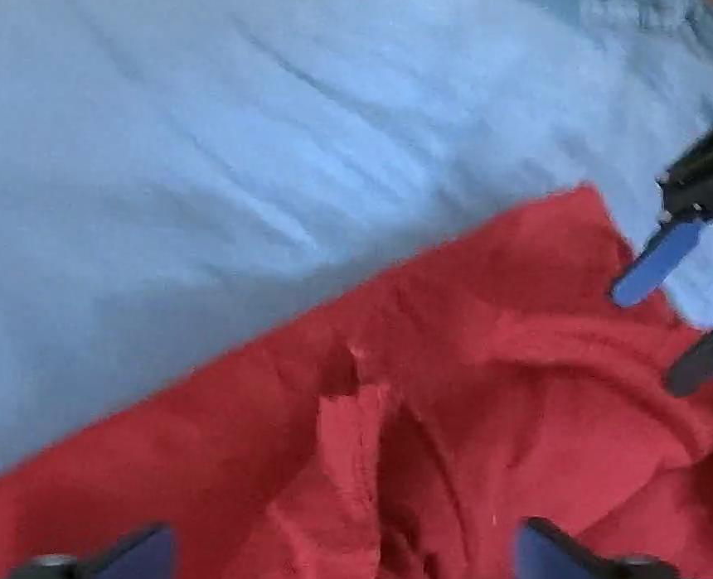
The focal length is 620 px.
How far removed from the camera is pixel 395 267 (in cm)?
30.5

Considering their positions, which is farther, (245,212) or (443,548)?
(245,212)

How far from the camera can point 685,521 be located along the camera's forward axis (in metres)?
0.266

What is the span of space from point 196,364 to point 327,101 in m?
0.195

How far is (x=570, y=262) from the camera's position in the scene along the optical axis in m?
0.344

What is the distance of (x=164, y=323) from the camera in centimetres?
25.0

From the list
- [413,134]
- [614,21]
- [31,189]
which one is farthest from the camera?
[614,21]

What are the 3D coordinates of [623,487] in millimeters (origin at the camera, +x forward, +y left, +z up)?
(260, -126, -89)

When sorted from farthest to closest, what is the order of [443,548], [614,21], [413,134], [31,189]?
1. [614,21]
2. [413,134]
3. [31,189]
4. [443,548]

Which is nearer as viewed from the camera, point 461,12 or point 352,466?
point 352,466

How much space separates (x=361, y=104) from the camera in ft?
1.221

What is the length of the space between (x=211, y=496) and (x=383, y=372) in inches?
3.61

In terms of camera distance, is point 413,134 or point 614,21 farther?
point 614,21

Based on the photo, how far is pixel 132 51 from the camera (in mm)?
368

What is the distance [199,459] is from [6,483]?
0.243 ft

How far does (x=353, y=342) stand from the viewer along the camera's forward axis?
268 millimetres

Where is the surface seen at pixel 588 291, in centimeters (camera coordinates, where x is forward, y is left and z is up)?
(33.3, -13.0, 0.2)

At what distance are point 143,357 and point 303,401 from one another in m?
0.068

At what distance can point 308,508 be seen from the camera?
0.209 m

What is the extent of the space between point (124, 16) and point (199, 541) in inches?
14.48

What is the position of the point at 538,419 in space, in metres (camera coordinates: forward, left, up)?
(0.266, -0.082, -0.057)

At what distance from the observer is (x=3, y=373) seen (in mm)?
218

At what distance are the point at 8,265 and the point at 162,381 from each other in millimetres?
96
